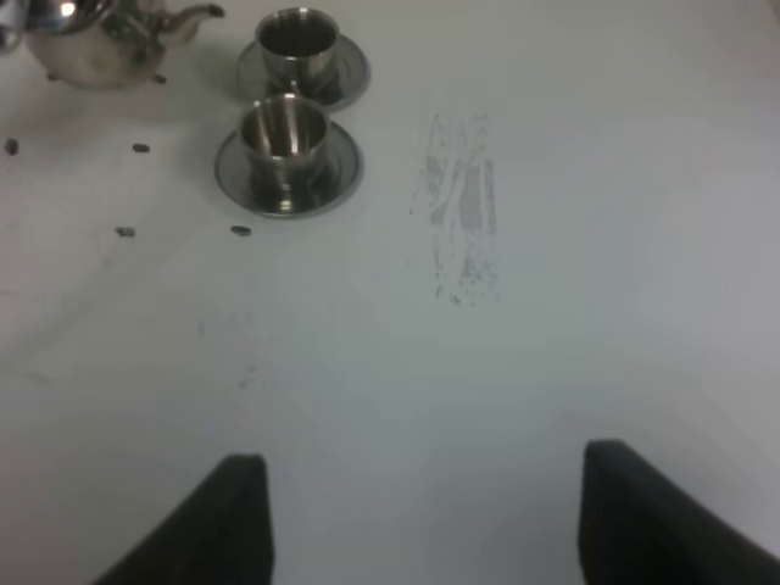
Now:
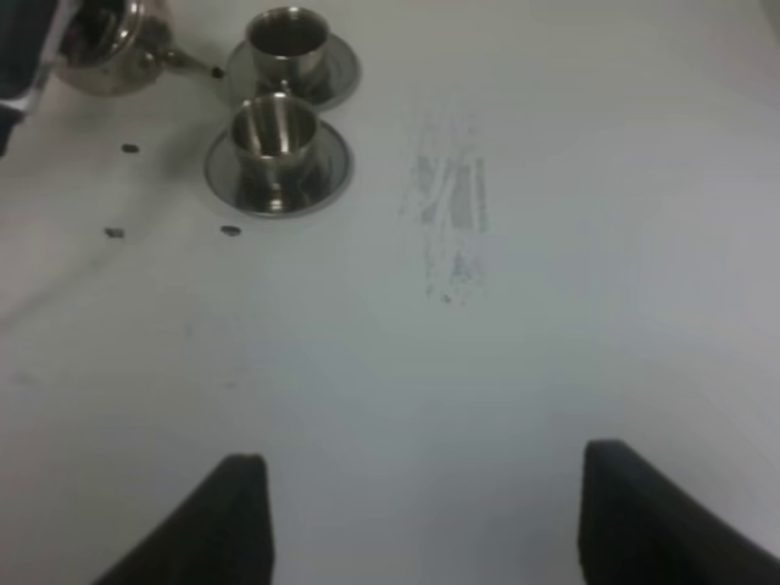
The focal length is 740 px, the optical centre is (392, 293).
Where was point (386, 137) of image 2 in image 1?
[396, 138]
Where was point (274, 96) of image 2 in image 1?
[284, 97]
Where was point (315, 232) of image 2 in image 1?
[324, 232]
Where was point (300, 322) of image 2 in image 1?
[309, 322]
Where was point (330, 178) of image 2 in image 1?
[340, 179]
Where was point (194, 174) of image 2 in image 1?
[204, 174]
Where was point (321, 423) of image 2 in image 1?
[330, 423]
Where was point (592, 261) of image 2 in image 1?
[602, 263]
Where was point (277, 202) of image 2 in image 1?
[287, 203]
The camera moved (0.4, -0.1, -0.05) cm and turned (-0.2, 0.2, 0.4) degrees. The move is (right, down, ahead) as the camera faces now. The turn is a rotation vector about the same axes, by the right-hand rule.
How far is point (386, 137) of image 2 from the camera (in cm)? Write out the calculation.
In image 1: (396, 138)
Lens distortion: small
With the camera's turn undone = (396, 138) rotated by (0.2, -0.2, -0.4) degrees = (392, 135)
Disparity in x = 392 - 386 = 6 px, too small to triangulate
Estimated depth ≈ 51.9 cm
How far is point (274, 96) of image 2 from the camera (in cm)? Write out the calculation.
In image 1: (284, 97)
Lens distortion: small
With the camera's turn undone = (284, 97) rotated by (0.2, -0.2, -0.4) degrees = (280, 95)
Disparity in x = 280 - 274 = 6 px, too small to triangulate
Estimated depth ≈ 47.8 cm
